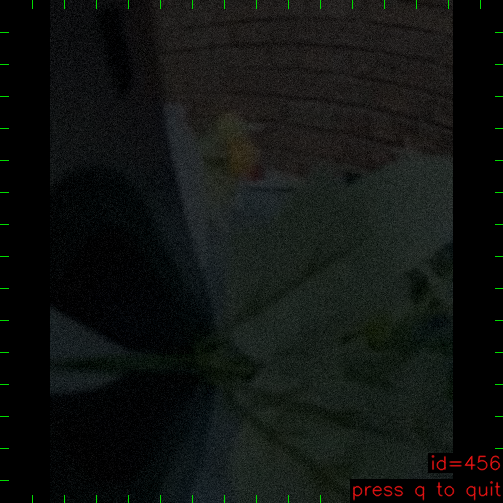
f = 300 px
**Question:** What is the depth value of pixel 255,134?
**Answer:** 30.2 inches

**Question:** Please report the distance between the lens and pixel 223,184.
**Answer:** 12.7 inches

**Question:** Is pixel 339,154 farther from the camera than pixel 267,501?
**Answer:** yep

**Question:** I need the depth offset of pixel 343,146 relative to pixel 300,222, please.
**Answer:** 21.3 inches

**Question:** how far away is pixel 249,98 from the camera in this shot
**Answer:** 29.6 inches

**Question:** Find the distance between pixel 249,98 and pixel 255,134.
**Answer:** 3.4 inches

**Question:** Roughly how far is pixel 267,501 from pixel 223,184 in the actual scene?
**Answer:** 11.4 inches

